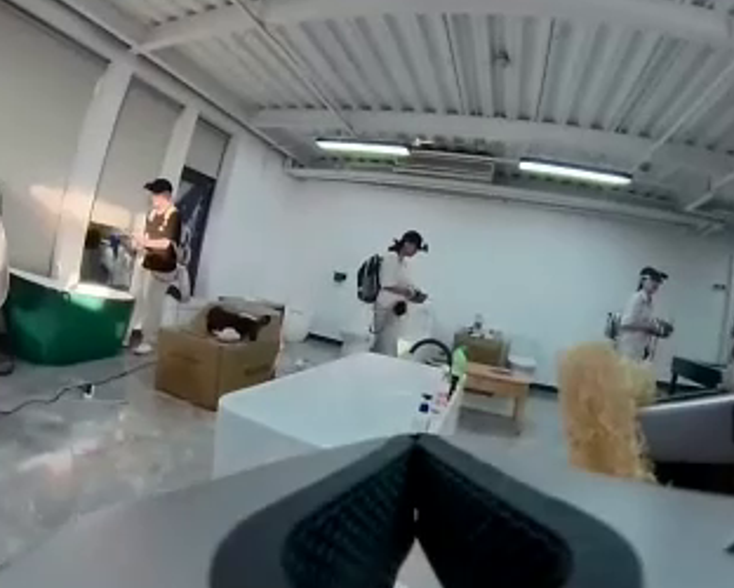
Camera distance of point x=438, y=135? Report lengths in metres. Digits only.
3.381

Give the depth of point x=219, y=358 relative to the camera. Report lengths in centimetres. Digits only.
232.7

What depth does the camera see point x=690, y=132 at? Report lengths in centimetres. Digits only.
226.1

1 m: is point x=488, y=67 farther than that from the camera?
yes

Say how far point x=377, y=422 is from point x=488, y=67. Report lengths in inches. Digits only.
106.3

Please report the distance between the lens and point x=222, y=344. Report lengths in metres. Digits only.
2.380

